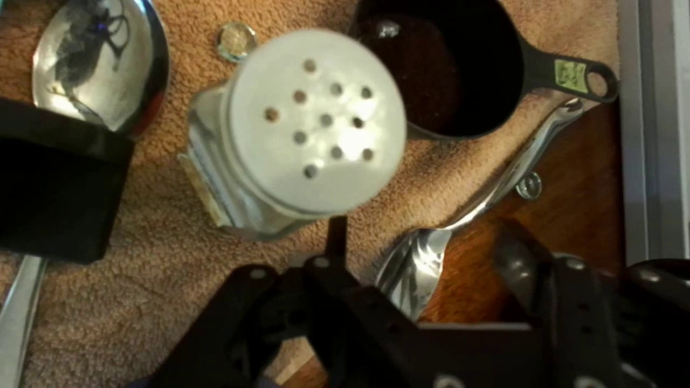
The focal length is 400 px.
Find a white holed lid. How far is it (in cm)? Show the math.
Pixel: (318, 121)
Endpoints: (265, 44), (366, 201)
Size in pixels = √((366 - 265)² + (201 - 44)²) = 187 px
True size ≈ 3.9 cm
Distance = focal length × true size / size in pixels = 400 × 3.9 / 187 = 8.3 cm
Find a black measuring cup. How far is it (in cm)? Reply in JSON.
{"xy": [439, 64], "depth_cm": 21.9}
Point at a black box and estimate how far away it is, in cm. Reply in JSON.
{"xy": [59, 183], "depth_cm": 13.2}
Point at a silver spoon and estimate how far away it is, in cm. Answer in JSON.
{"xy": [418, 264], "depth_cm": 20.3}
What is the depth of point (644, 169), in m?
0.280
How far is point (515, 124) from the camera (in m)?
0.232
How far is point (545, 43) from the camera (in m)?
0.260
